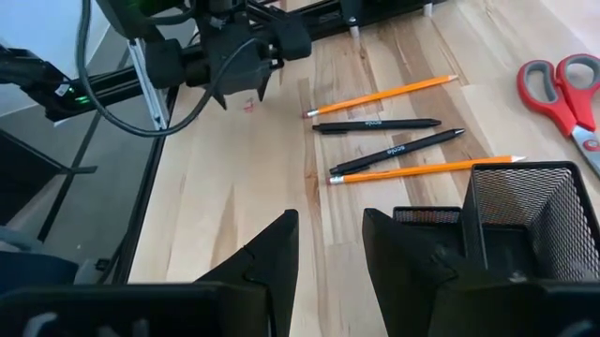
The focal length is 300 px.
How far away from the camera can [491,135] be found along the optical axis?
0.999 ft

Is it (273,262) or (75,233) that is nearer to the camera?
(273,262)

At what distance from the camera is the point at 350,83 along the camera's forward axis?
404 mm

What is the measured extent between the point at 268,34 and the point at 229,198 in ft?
0.65

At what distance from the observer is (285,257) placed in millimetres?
70

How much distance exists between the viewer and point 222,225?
13.42 inches

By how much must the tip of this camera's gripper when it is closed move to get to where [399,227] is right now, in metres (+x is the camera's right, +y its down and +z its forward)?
(0.017, -0.002, -0.021)

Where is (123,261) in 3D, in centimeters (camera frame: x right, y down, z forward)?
(-21.2, 10.7, 35.0)

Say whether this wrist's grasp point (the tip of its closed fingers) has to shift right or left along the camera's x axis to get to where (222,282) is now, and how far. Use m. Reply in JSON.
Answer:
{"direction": "left", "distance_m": 0.026}

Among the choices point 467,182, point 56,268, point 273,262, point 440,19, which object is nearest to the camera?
point 273,262

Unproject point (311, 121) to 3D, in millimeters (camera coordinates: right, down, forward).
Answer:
(7, -61, 388)

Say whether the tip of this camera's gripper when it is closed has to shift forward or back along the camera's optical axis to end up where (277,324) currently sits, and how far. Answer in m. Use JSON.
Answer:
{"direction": "back", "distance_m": 0.044}

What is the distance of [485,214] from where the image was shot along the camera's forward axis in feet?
0.79

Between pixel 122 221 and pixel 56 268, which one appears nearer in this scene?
pixel 56 268

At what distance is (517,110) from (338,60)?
0.23 metres

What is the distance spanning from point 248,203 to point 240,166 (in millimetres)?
58

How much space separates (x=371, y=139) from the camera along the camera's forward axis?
34.5 centimetres

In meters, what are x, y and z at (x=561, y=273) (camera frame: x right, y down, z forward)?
(0.176, 0.072, 0.208)

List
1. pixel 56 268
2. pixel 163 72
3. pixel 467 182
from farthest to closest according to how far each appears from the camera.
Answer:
1. pixel 56 268
2. pixel 163 72
3. pixel 467 182

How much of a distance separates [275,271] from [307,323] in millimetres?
228

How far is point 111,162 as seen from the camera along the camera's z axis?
1.85 metres

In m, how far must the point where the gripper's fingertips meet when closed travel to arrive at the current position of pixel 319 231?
0.20

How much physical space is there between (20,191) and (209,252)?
2.15 metres

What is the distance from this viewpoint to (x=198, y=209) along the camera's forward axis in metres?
0.36

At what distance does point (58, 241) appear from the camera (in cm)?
160.3

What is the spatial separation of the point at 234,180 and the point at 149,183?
0.437 ft

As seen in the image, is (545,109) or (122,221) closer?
(545,109)
